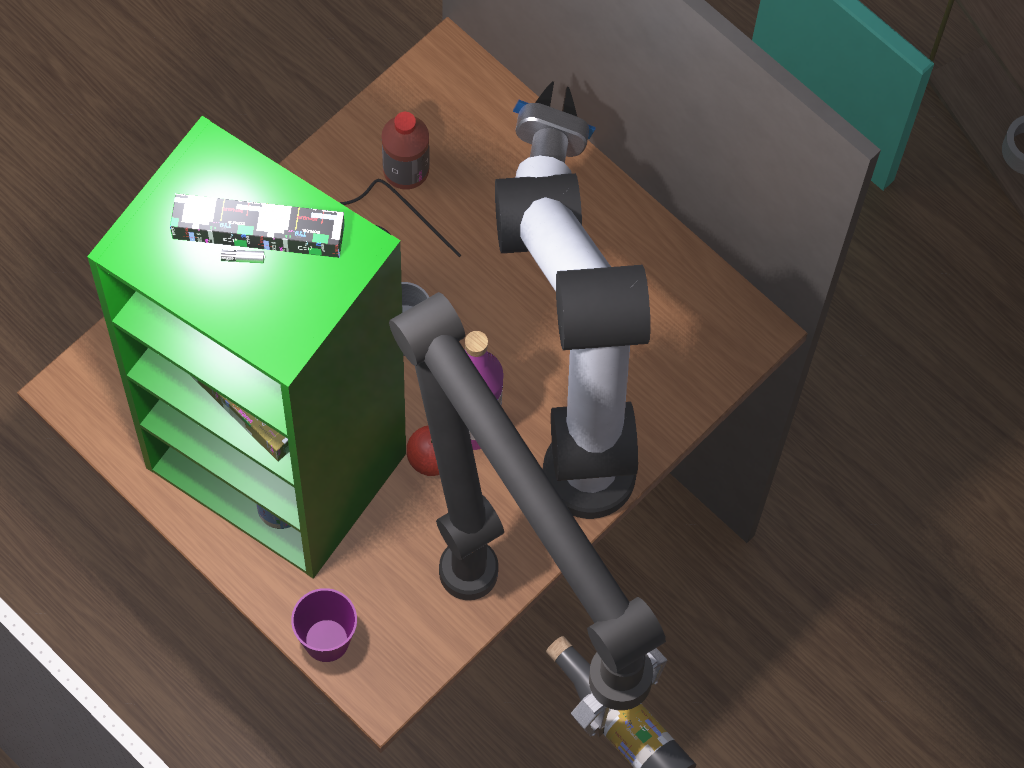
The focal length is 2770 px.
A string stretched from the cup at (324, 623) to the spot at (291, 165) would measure 70 cm.
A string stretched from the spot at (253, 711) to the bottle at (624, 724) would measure 141 cm.
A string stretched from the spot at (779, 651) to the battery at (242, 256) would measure 182 cm.
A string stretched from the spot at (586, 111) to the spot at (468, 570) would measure 72 cm.
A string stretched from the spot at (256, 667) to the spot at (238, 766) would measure 17 cm.
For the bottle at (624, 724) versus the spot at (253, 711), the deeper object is the spot at (253, 711).
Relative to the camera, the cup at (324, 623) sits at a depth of 379 cm.
